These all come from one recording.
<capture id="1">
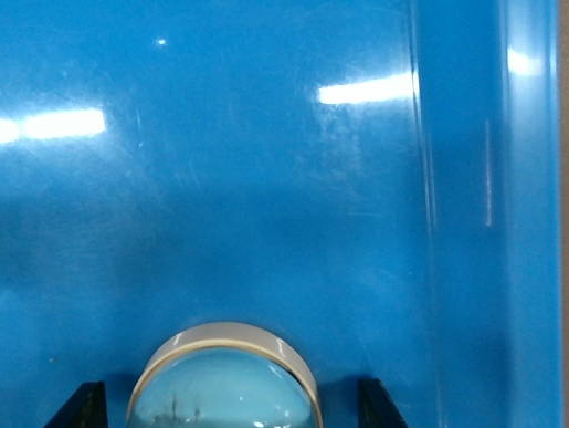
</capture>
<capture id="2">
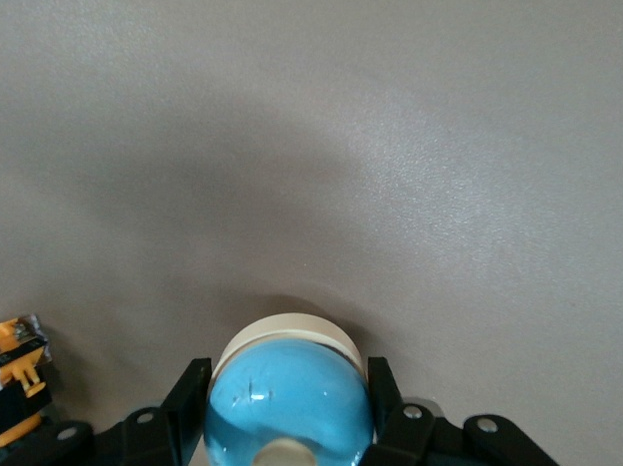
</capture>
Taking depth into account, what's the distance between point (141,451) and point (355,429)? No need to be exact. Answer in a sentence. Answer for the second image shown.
Going straight from point (141,451) to point (355,429) covers 6 centimetres.
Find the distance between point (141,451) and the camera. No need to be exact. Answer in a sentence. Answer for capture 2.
Point (141,451) has a depth from the camera of 9 centimetres.
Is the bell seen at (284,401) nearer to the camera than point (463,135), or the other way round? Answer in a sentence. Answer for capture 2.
From the camera's viewpoint, the closer of point (463,135) and the bell seen at (284,401) is the bell seen at (284,401).
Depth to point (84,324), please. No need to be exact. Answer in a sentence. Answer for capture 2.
From where the picture was taken, point (84,324) is about 17 centimetres away.
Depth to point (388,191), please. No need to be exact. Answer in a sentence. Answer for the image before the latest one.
Looking through the camera, point (388,191) is about 14 centimetres away.
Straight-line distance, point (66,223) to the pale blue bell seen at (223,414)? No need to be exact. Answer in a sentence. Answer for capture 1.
Between point (66,223) and the pale blue bell seen at (223,414), the distance is 8 centimetres.
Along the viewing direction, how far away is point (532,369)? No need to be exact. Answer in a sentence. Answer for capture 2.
Looking through the camera, point (532,369) is about 17 centimetres away.
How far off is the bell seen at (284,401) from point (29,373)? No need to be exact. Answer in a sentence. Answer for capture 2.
The bell seen at (284,401) lies at a distance from point (29,373) of about 11 centimetres.
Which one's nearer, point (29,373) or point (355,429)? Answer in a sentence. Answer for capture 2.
In the depth comparison of point (29,373) and point (355,429), the closer one is point (355,429).
